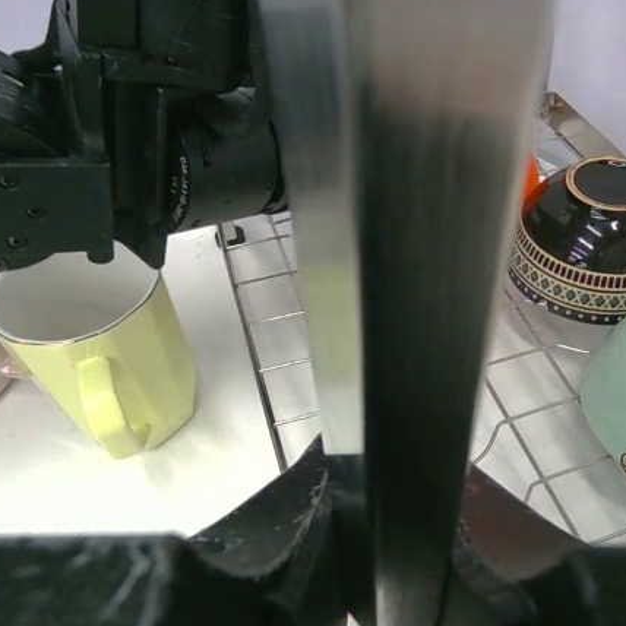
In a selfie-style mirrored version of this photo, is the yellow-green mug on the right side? yes
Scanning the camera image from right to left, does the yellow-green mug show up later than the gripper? yes
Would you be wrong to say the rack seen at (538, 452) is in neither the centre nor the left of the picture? no
